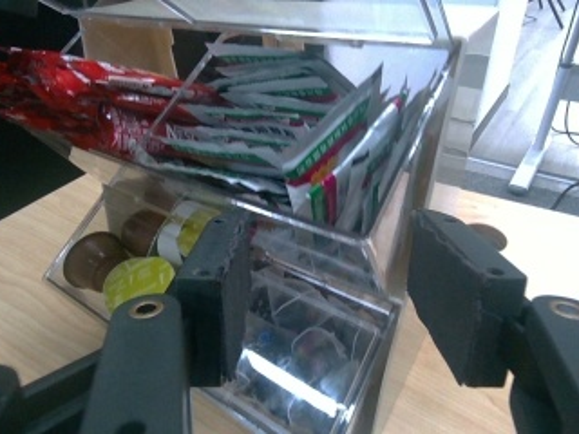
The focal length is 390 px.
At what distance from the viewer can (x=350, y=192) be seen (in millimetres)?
161

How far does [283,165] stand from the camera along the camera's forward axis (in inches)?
6.54

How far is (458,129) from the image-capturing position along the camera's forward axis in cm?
18.5

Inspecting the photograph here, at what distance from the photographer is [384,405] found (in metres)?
0.255

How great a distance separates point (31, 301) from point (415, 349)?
0.377m

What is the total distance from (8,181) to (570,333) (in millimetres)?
1272

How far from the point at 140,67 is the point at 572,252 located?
0.450m

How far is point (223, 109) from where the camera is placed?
20.4 cm

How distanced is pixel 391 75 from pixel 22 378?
374 mm

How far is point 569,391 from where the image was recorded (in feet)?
0.162

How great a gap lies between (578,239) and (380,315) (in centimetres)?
32.2

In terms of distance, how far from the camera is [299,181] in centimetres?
16.6

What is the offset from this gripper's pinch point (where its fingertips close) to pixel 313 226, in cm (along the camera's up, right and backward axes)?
(0.3, -0.2, -3.4)

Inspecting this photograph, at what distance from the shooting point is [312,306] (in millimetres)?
263

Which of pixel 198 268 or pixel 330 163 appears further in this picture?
pixel 330 163

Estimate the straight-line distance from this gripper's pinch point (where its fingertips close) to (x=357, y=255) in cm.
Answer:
3.9

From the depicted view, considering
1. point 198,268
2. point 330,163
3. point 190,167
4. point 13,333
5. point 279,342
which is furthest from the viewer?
point 13,333

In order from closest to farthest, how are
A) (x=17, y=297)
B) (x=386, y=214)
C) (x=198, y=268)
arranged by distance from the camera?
(x=198, y=268) → (x=386, y=214) → (x=17, y=297)

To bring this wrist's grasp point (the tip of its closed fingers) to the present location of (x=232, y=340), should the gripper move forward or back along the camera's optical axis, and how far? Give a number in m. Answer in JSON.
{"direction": "back", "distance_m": 0.033}

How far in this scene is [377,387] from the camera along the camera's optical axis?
22.9cm

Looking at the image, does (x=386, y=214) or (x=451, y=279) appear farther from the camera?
(x=386, y=214)

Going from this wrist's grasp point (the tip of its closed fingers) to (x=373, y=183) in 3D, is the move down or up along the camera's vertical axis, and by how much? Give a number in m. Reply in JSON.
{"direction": "up", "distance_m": 0.020}

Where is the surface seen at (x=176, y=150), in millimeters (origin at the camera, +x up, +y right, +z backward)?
(34, -57, -201)

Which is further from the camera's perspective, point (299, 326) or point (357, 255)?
point (299, 326)

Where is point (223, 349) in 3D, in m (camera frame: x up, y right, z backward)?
(-0.025, -0.012, -0.074)

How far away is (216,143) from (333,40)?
73mm

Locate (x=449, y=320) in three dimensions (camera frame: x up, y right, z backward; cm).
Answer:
(-2.1, 3.2, -7.9)
